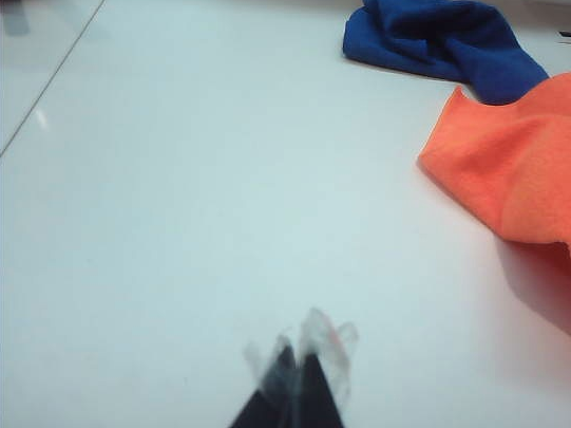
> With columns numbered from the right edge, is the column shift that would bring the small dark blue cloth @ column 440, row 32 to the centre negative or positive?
positive
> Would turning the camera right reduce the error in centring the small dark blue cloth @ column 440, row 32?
yes
